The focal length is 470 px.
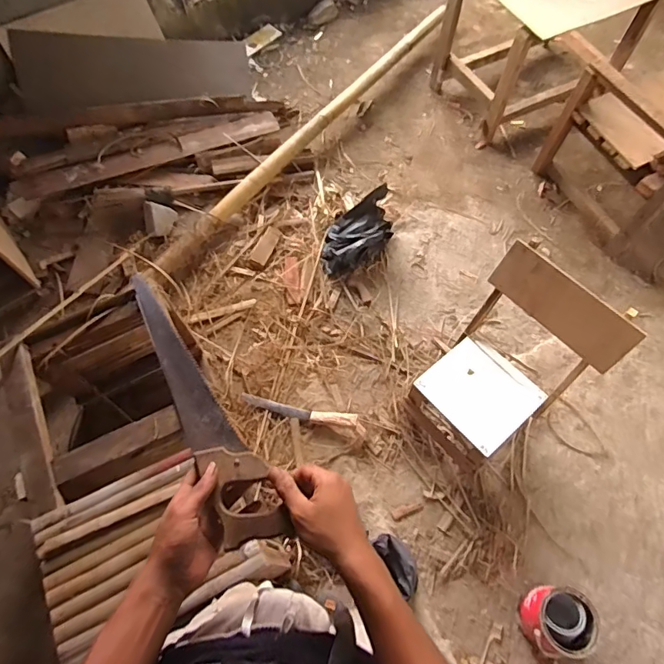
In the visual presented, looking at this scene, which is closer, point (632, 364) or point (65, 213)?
point (632, 364)

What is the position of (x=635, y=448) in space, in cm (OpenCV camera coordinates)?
(97.2, 37.0, 155.4)

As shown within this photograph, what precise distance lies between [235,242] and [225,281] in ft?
0.551

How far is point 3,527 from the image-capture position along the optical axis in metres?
1.431

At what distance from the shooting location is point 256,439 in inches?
59.03

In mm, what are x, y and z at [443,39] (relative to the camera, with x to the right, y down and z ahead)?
(497, -1306, 2078)

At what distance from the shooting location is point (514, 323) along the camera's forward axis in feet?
5.755

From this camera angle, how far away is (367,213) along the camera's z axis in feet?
5.976

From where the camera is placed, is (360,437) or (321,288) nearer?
(360,437)

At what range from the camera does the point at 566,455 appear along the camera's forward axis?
1548mm

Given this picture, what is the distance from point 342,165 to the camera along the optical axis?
2.045 meters

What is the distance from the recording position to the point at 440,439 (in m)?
1.520

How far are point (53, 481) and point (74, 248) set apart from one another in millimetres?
1060

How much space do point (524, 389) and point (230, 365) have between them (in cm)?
93.5

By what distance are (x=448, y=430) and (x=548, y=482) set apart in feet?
1.102

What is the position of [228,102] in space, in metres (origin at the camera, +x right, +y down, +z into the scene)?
(-0.452, -0.997, 2.014)

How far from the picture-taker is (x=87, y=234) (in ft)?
5.887

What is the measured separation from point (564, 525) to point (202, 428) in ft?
4.271

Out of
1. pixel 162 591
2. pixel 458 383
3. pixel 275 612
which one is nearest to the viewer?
pixel 162 591

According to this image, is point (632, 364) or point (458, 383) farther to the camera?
point (632, 364)

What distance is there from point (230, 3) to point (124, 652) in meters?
2.608

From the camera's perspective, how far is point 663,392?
5.431 ft

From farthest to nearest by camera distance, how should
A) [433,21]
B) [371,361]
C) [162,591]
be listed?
[433,21] → [371,361] → [162,591]
